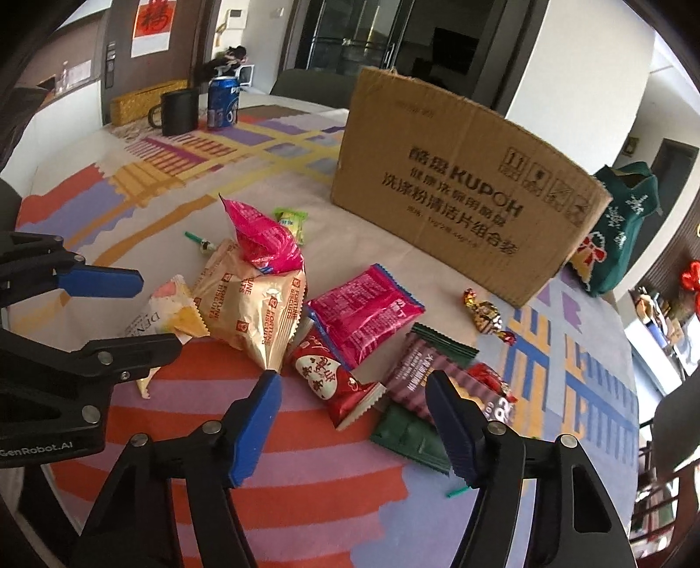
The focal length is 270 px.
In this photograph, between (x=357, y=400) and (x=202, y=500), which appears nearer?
(x=202, y=500)

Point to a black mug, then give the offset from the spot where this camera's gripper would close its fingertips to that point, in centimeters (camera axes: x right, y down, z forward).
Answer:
(177,112), offset (-33.6, -39.6, 20.4)

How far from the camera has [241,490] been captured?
0.334ft

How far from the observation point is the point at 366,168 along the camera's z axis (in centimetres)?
22.5

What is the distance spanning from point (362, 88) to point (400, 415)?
244 millimetres

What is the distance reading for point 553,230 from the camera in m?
0.167

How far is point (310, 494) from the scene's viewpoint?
10.9 centimetres

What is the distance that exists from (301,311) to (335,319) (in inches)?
0.86

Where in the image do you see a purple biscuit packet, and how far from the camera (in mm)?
[420, 367], 149 mm

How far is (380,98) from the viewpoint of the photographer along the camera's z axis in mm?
173

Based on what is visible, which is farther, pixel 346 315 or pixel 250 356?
pixel 346 315

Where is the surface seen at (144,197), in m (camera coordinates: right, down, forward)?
(-0.245, -0.121, 0.227)

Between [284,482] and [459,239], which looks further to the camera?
[459,239]

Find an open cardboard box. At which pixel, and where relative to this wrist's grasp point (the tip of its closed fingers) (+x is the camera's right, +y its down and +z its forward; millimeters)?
(464, 192), offset (89, -124, 64)

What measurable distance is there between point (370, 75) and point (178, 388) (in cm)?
26.3

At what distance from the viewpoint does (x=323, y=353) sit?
0.143 m

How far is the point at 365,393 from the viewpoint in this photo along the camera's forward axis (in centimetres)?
13.6

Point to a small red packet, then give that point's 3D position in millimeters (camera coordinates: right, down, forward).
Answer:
(328, 380), at (-13, 41, 135)

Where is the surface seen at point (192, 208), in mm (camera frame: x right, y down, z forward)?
(-164, -94, 227)

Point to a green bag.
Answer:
[621,227]

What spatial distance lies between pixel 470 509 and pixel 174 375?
194 millimetres

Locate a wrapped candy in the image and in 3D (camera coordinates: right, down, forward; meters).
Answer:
[484, 315], at (0.104, 0.011, 0.197)

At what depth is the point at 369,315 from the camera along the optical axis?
0.170m
